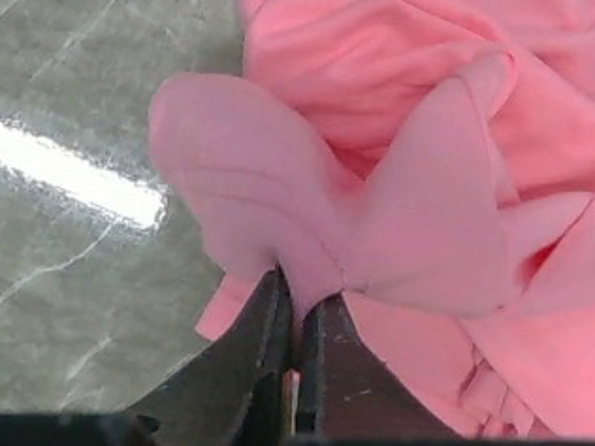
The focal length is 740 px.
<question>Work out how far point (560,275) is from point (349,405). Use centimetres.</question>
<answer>~23.0 centimetres</answer>
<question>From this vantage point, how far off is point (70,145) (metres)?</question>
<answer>~0.312 metres</answer>
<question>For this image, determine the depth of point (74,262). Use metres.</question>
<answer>~0.325 metres</answer>
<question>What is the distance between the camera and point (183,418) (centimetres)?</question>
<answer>~7.9 centimetres</answer>
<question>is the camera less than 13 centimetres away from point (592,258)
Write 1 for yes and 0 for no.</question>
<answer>0</answer>
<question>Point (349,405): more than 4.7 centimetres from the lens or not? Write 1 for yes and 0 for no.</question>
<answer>1</answer>
